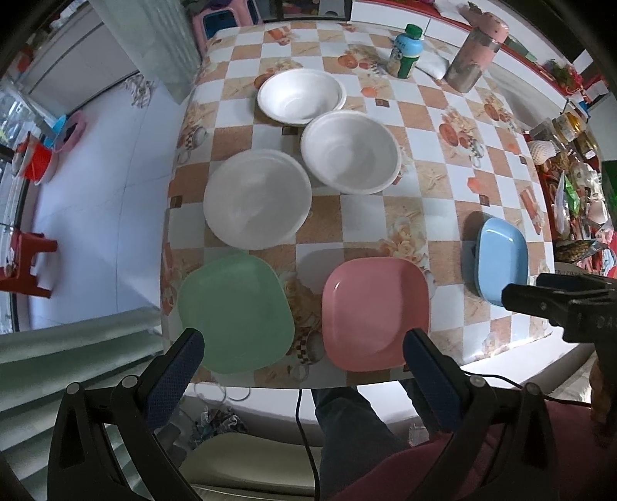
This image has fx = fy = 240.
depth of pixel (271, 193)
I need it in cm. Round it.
29cm or so.
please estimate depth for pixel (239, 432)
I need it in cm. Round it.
That's 71cm.
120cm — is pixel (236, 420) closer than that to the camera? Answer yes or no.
Yes
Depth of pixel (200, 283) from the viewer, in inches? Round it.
Looks like 11in.
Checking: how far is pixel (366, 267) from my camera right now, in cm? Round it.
The camera is 28cm from pixel (366, 267).
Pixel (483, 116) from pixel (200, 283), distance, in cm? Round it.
About 60cm.
